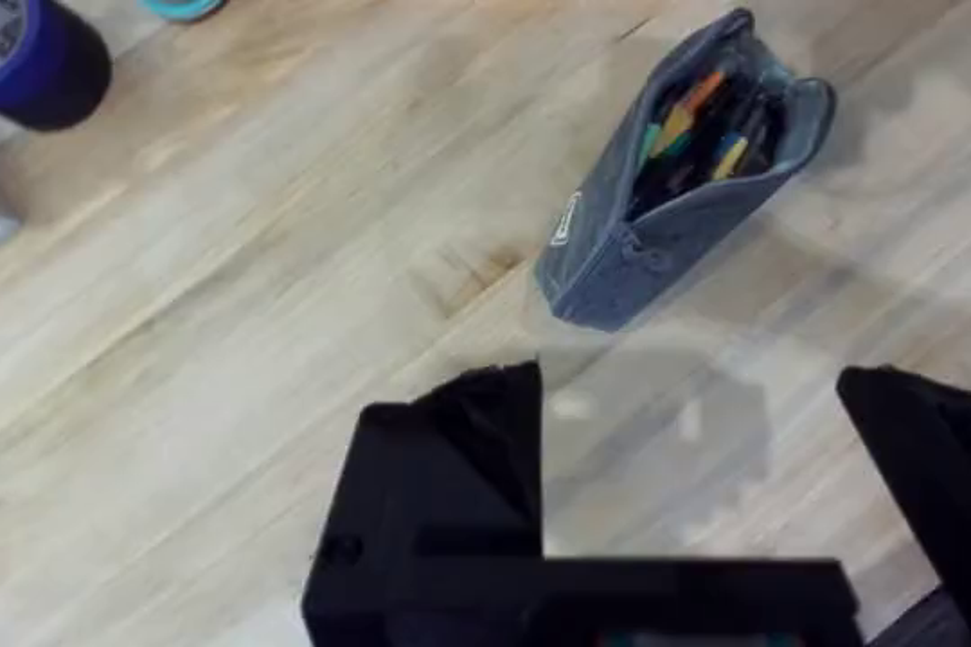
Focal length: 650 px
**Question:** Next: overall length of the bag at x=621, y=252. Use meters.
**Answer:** 0.23 m

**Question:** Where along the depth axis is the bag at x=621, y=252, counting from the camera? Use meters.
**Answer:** 0.40 m

